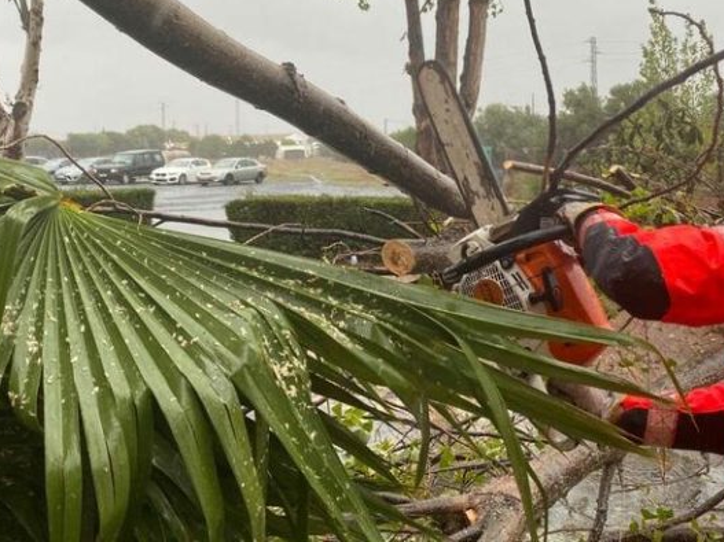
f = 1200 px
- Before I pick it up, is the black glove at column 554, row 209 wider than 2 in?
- yes
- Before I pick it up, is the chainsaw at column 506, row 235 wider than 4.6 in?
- yes
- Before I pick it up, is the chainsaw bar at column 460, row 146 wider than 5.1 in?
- no
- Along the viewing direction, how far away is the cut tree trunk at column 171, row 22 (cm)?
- 221.7 cm
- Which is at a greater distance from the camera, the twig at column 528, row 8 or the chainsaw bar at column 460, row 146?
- the chainsaw bar
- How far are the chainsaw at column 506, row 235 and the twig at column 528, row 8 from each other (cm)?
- 46.9 cm
